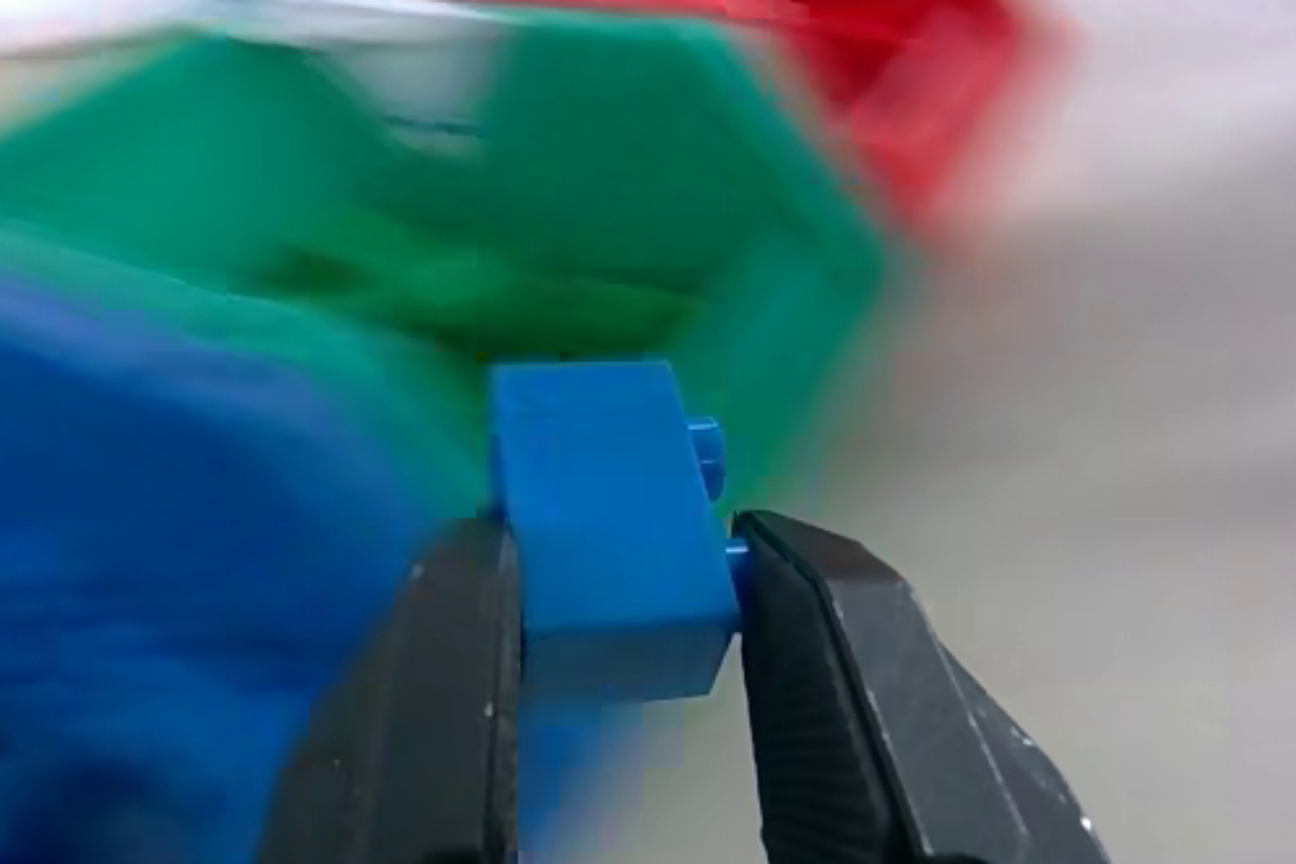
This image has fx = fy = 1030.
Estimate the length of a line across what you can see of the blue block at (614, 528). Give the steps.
Real size ≈ 3.4 cm
Edges: (601, 362), (628, 699)
Size in pixels = √((628 - 601)² + (699 - 362)²) = 338 px
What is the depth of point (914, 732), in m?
0.063
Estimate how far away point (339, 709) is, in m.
0.067
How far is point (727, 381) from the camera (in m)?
0.185
